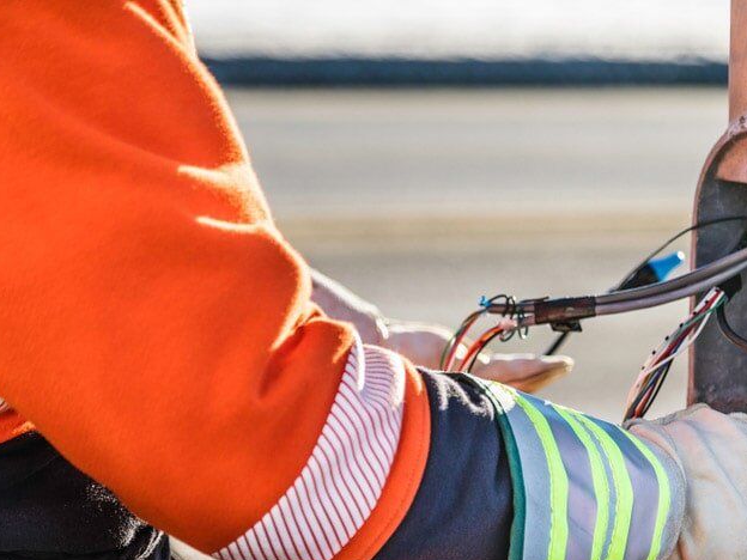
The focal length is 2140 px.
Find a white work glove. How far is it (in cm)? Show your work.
Position in the image: (432, 341)
Endpoints: (313, 298), (554, 379)
Apparent size = √((554 − 313)² + (379 − 298)²) = 254 px
True size ≈ 18.3 cm
Depth = focal length × true size ÷ apparent size = 2140 × 18.3 ÷ 254 = 154.2 cm
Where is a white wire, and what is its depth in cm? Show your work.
Position in the image: (680, 346)
Endpoints: (625, 406), (721, 290)
Apparent size = √((721 − 625)² + (406 − 290)²) = 151 px
True size ≈ 9.5 cm
Depth = focal length × true size ÷ apparent size = 2140 × 9.5 ÷ 151 = 134.6 cm
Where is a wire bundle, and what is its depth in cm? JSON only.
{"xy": [632, 302], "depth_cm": 135.5}
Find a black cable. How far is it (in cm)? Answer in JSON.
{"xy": [644, 262], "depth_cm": 143.7}
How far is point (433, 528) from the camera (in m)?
1.149
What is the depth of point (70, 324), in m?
1.072
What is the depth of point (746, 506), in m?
1.250
